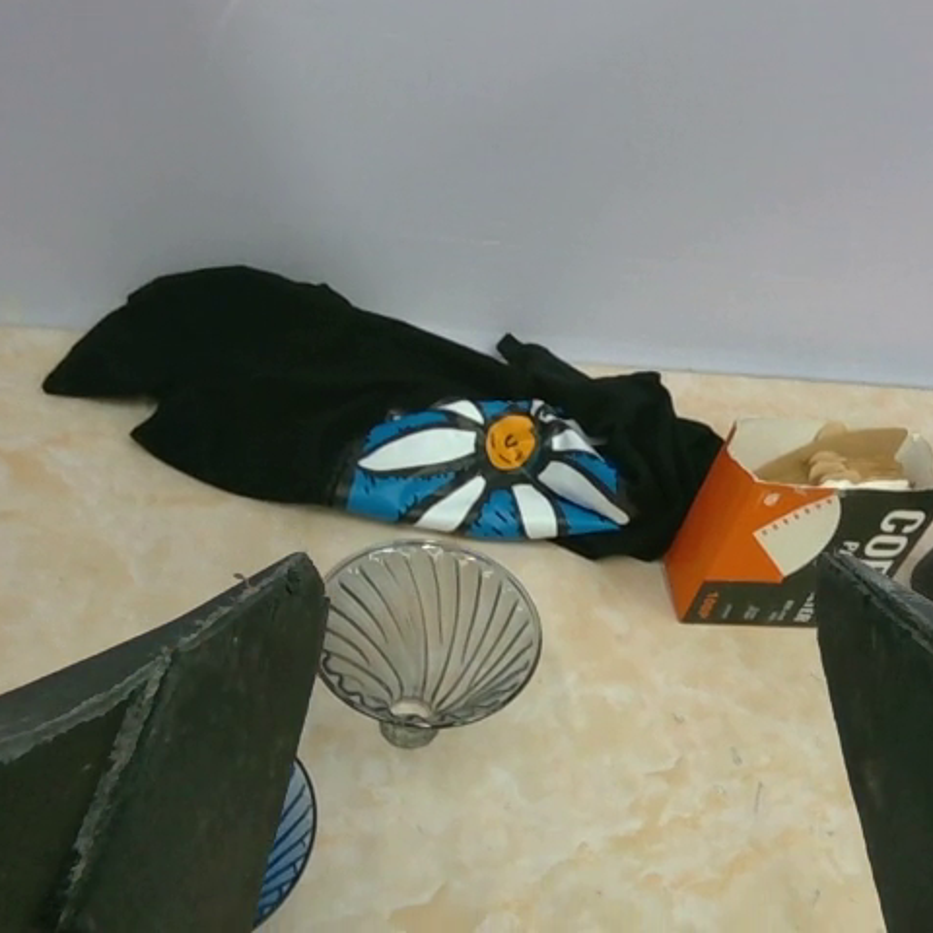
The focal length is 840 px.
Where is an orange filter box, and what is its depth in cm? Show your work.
Position in the image: (780, 510)
Edge pixels: (687, 517), (924, 531)
Size in pixels = sqrt((924 - 687)**2 + (531 - 517)**2) = 237 px
Physical size ~ 14.3 cm
Depth = focal length * physical size / size in pixels = 840 * 14.3 / 237 = 50.7 cm
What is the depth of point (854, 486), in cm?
48.1
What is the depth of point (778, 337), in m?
0.83
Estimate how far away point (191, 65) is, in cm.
56.8
